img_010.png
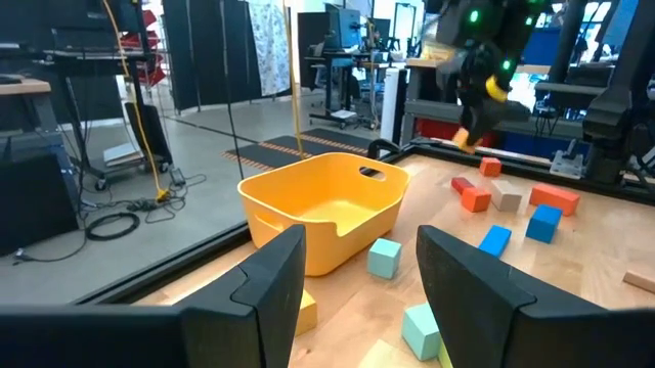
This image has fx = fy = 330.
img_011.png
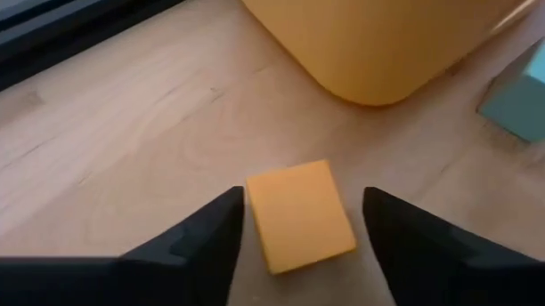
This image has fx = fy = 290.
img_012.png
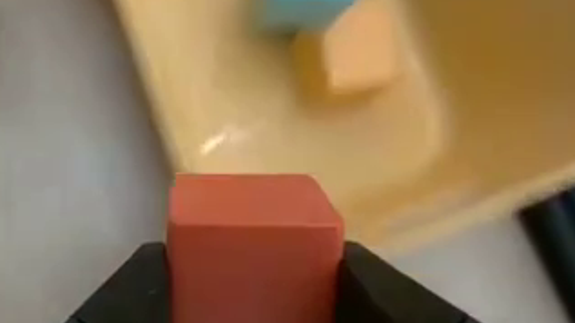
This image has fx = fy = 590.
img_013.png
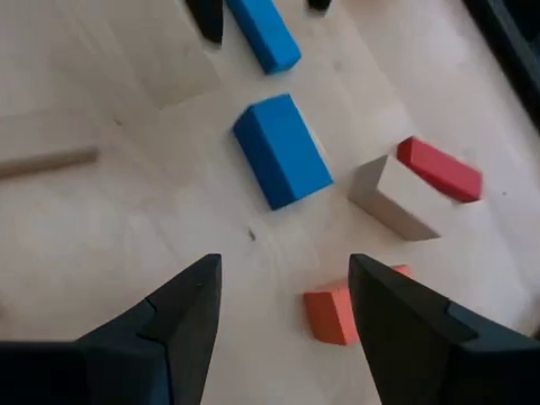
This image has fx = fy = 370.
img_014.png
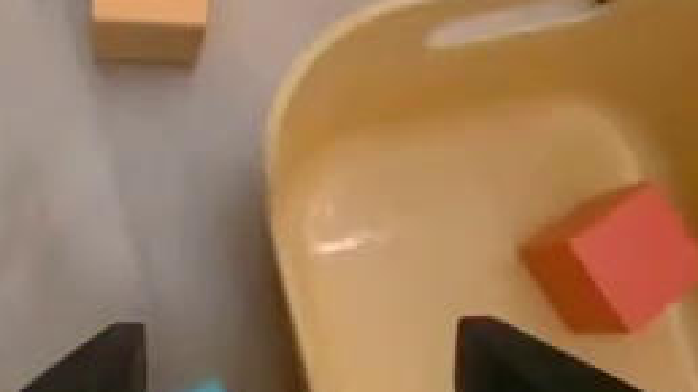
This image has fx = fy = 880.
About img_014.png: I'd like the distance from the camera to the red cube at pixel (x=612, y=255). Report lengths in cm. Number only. 24.0
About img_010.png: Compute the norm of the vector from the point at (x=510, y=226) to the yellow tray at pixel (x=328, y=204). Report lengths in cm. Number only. 27.0
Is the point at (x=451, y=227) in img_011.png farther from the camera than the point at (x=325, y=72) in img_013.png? No
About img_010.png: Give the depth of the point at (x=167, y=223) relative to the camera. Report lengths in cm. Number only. 222.6
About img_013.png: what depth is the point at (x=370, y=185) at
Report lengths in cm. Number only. 24.2
